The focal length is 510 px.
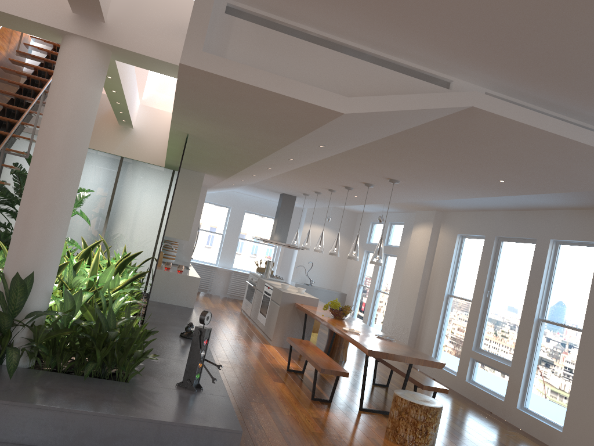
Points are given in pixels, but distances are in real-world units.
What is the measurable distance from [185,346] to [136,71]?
4.59 m

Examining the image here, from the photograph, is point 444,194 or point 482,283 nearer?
point 444,194

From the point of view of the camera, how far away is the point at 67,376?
3.36m

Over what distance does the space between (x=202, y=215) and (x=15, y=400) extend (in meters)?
9.78

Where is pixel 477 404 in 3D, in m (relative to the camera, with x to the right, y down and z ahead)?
(2.45, 2.46, 6.99)

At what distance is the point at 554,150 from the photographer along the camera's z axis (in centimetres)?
340

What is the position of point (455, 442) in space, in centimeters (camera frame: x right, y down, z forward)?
(156, 217, 509)

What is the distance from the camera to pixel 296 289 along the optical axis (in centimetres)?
888

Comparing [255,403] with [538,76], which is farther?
[255,403]

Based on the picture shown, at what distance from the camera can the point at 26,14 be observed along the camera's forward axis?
3.33 m

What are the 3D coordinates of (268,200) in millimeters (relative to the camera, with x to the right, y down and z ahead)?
(-712, -554, 12757)

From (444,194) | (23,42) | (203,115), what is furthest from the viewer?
(23,42)

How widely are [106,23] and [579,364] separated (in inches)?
222

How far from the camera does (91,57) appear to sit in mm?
3466

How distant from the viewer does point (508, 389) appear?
257 inches

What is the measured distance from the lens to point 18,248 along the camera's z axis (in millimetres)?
3366

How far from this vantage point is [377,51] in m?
2.91

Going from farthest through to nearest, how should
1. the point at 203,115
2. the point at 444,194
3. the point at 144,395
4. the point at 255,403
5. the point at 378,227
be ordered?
the point at 378,227 > the point at 444,194 > the point at 255,403 > the point at 203,115 > the point at 144,395

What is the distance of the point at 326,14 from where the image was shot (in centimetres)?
262

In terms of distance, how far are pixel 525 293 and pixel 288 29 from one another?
5348 mm

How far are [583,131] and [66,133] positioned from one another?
3.28m

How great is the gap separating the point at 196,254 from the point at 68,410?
31.6ft

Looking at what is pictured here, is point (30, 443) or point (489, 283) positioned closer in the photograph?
point (30, 443)
